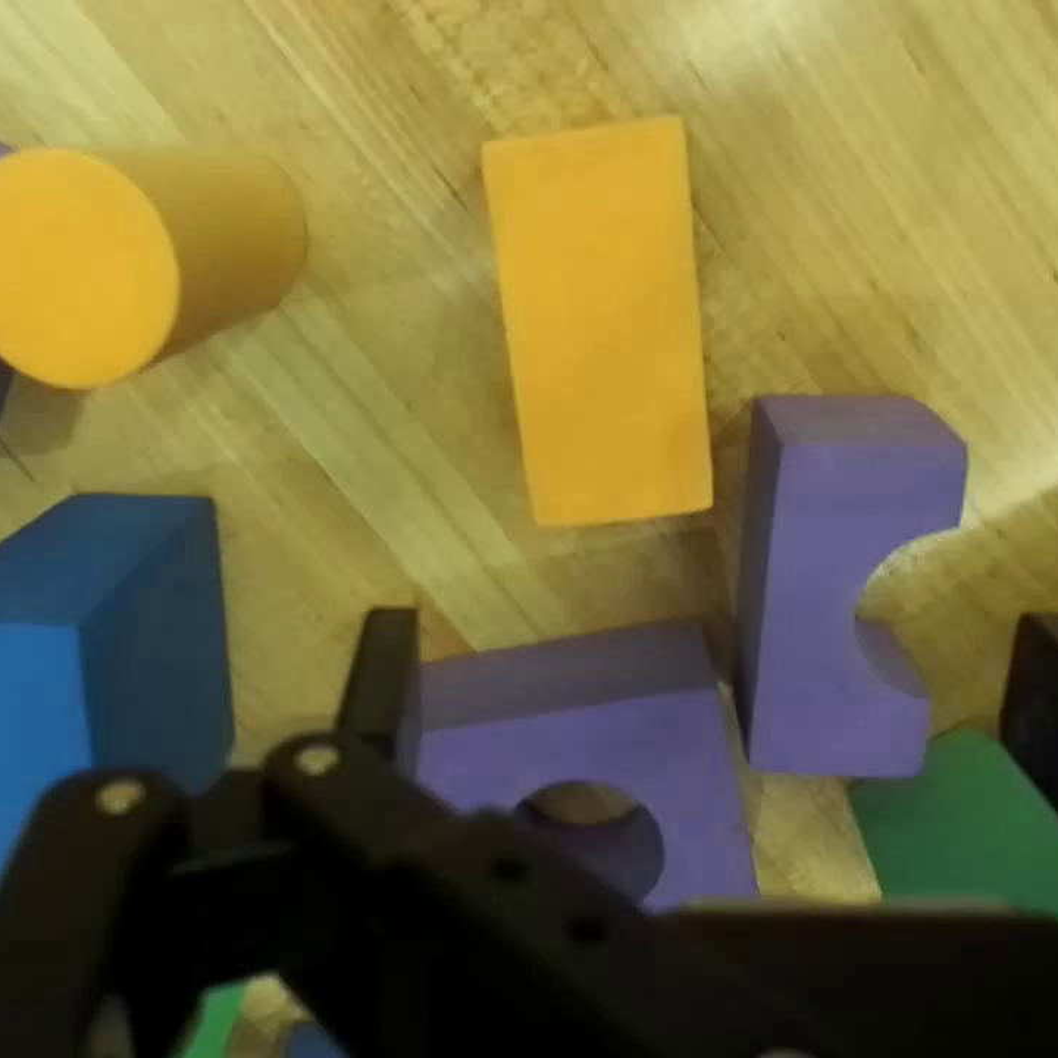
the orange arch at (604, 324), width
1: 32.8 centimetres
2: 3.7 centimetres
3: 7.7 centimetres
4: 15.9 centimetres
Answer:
2
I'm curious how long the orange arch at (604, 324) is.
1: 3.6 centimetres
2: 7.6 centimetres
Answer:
2
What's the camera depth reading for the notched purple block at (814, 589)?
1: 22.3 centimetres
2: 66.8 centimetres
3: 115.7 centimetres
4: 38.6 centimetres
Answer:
1
